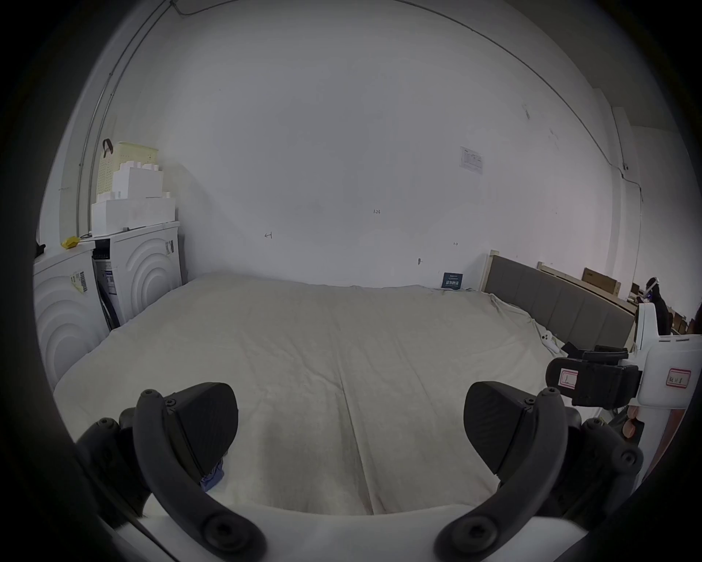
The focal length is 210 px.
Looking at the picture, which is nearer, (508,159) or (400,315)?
(400,315)

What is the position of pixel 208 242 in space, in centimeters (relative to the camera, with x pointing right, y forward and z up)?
(-92.5, 113.0, 25.3)

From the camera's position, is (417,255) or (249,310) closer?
(249,310)

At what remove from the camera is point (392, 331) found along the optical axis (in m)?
0.772

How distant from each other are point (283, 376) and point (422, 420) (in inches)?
14.25

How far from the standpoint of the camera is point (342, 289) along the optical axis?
3.860 feet

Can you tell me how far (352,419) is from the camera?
0.393 meters

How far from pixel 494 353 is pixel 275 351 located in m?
0.787

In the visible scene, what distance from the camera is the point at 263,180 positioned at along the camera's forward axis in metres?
1.069

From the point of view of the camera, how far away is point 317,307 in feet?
2.966

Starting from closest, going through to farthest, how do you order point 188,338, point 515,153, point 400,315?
point 188,338
point 400,315
point 515,153

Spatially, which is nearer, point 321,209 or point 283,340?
point 283,340

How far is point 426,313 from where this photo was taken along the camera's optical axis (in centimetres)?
96.0

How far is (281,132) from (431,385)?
142.4cm

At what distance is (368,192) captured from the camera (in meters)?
1.177

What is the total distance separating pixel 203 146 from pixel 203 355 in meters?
1.280

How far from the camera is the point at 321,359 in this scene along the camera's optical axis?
0.575 metres

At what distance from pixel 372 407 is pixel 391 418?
5.2 cm

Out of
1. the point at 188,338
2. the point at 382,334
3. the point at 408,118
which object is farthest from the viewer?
the point at 408,118

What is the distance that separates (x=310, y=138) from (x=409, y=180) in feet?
2.177

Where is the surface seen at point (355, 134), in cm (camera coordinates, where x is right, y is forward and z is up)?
(2.2, 105.1, 88.4)

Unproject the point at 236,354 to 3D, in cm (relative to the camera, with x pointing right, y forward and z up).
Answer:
(-33.5, 52.2, -21.3)

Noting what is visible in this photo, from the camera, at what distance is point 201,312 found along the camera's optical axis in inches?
27.08
